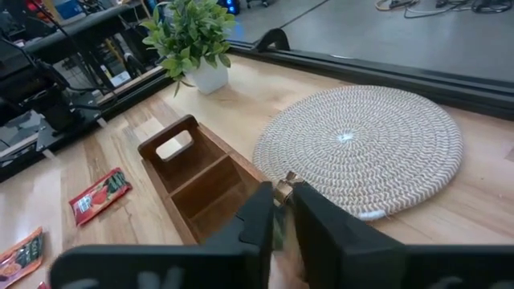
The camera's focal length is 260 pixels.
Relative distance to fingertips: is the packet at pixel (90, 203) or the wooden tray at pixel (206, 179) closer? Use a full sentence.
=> Of the packet at pixel (90, 203) and the wooden tray, the manipulator's fingertips sit nearer to the wooden tray.
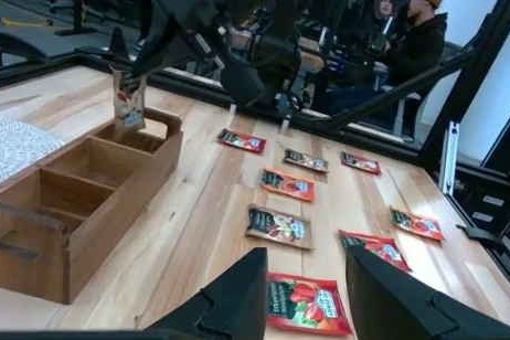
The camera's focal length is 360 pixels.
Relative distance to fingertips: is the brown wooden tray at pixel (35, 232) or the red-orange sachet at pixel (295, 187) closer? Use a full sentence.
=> Of the brown wooden tray and the red-orange sachet at pixel (295, 187), the manipulator's fingertips sit nearer to the brown wooden tray.
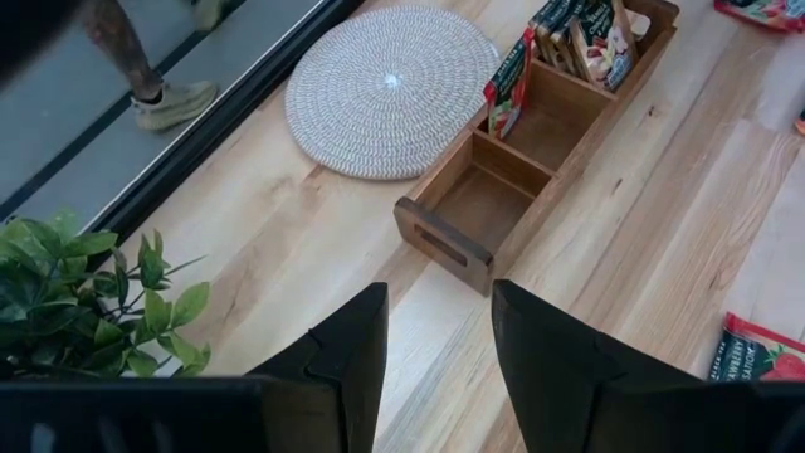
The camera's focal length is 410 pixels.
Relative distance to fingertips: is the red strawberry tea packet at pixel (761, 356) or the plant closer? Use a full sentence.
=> Of the red strawberry tea packet at pixel (761, 356) and the plant, the manipulator's fingertips sit nearer to the plant.
